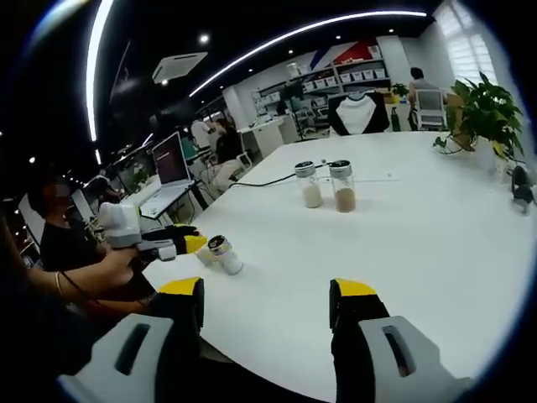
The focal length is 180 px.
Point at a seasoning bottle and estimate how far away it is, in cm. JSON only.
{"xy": [304, 170], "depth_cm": 43.9}
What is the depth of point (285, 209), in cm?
53.7
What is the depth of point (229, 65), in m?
3.462
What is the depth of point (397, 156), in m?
0.557
